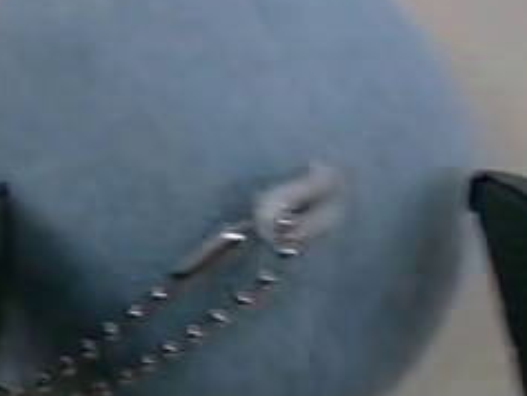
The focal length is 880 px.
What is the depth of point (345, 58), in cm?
10.1
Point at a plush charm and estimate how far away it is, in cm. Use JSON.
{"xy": [223, 132], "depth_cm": 9.4}
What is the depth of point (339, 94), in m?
0.098
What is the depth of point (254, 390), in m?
0.094
